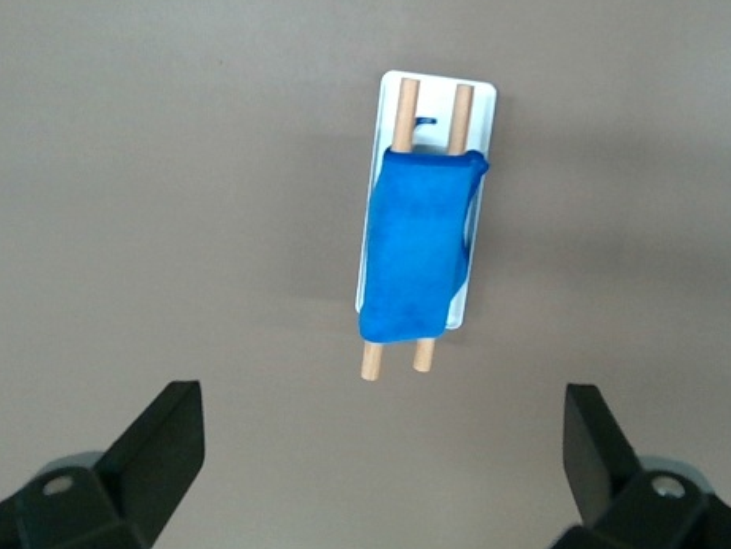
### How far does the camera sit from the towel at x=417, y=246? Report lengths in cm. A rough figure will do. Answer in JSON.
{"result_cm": 48}

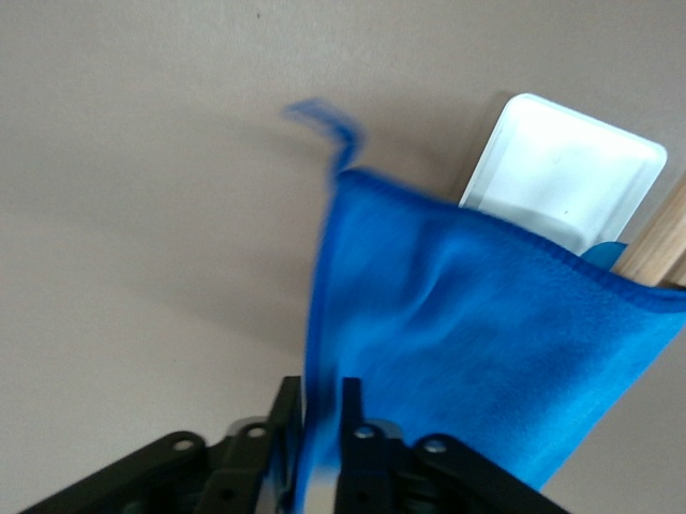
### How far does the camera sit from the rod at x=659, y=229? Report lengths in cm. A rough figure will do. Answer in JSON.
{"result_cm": 19}

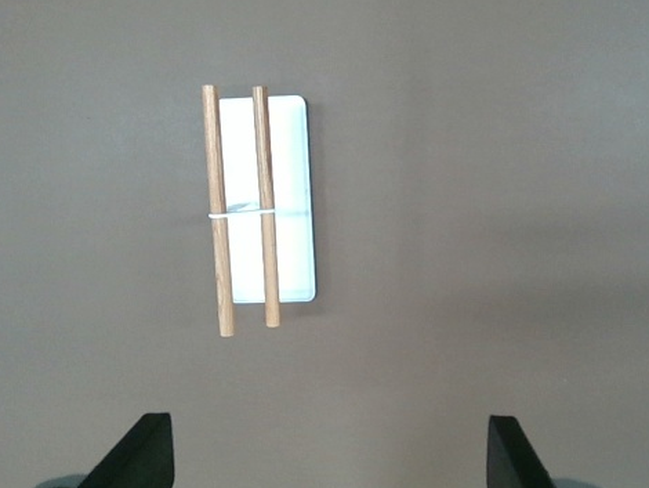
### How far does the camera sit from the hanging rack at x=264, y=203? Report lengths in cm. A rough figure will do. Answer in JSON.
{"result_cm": 54}

